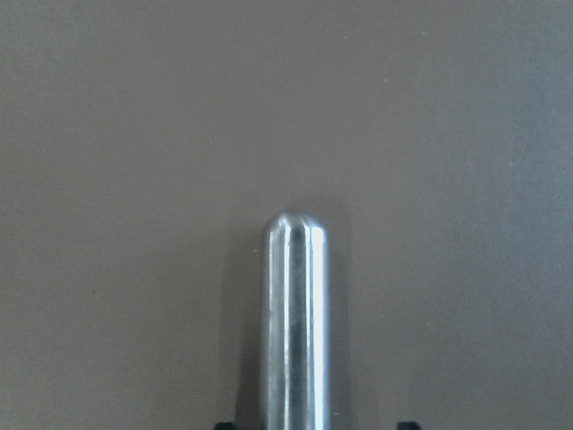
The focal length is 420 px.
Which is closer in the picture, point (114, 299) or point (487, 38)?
point (114, 299)

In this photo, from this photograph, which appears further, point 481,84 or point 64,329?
point 481,84

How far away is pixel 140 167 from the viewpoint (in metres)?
0.16

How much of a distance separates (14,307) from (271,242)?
0.318 ft

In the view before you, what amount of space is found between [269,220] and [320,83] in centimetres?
6.0

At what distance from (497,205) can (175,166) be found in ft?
0.43

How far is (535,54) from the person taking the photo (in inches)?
6.97

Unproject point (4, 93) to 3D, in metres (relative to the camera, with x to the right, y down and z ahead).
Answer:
(-0.109, -0.048, 0.159)

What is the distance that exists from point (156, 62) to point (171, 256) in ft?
0.25

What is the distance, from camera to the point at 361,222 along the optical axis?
6.46 inches

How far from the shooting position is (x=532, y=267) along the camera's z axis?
16.8 centimetres

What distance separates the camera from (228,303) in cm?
15.7

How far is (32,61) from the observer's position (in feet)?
0.53

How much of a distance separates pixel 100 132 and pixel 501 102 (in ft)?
0.53

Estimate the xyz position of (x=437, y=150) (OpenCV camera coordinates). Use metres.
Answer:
(0.061, -0.027, 0.169)

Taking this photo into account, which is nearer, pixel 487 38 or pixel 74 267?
pixel 74 267

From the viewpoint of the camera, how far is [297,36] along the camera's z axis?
0.558 ft

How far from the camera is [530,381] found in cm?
16.3

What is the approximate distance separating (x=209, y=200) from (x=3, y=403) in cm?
10.4

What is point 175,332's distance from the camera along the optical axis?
155mm

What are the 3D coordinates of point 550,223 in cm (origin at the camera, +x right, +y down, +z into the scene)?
(10.8, 0.2, 17.0)
